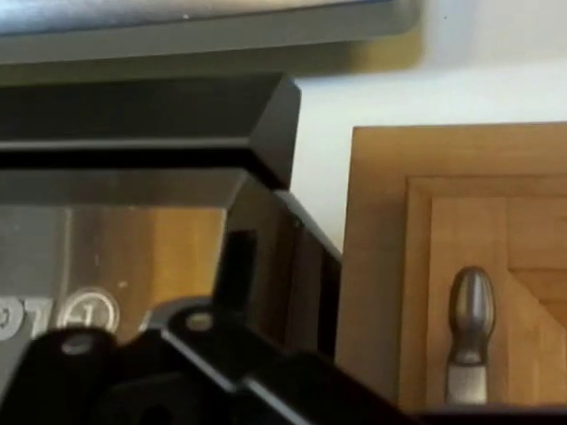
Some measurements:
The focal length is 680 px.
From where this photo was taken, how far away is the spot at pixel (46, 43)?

633 mm.

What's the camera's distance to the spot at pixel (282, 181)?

219 mm.

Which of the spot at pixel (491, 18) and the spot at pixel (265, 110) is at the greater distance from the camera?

The spot at pixel (491, 18).

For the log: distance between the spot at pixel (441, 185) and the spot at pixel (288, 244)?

69 mm.

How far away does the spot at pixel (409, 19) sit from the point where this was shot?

547 mm.

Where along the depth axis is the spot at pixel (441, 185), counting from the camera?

254 mm.

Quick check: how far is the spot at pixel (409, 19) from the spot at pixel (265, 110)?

377 mm.

